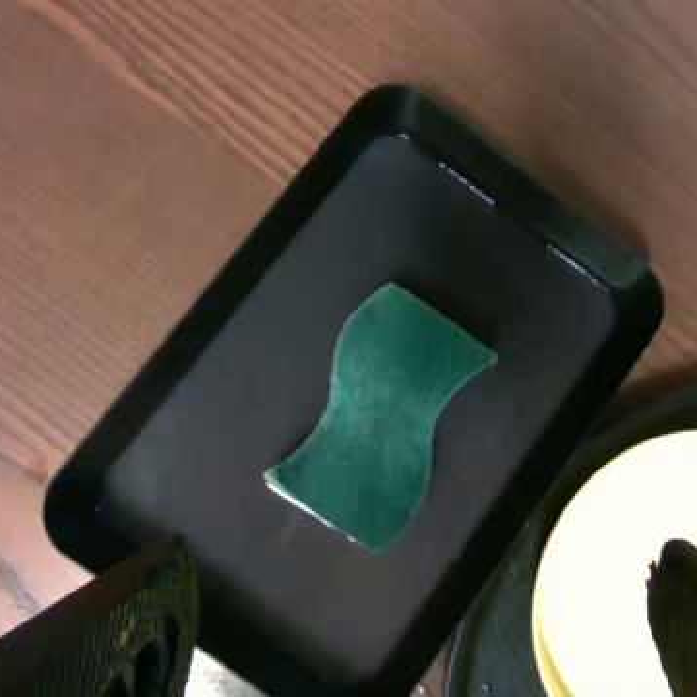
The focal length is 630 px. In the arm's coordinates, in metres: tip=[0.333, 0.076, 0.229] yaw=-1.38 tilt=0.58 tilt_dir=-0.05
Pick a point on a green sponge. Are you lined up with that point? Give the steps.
Green sponge: pixel (353, 477)
Where the gripper would land: (356, 465)
Offset right in the picture ≈ -0.001 m
Offset up in the picture ≈ -0.006 m
Picture right, in the arm's axes = (cos(yaw), sin(yaw)) = (cos(-1.38), sin(-1.38)) = (0.190, -0.982)
Picture up, in the arm's axes = (-sin(yaw), cos(yaw)) = (0.982, 0.190)
Move = offset right × picture right + offset up × picture up = -0.001 × (0.190, -0.982) + (-0.006) × (0.982, 0.190) = (-0.006, 0.000) m
Goal = tip + move = (0.333, 0.076) + (-0.006, 0.000) = (0.327, 0.076) m
Distance to move = √((-0.006)² + 0.000²) = 0.006 m
Lined up (within 0.02 m)? 0.006 < 0.02, so yes
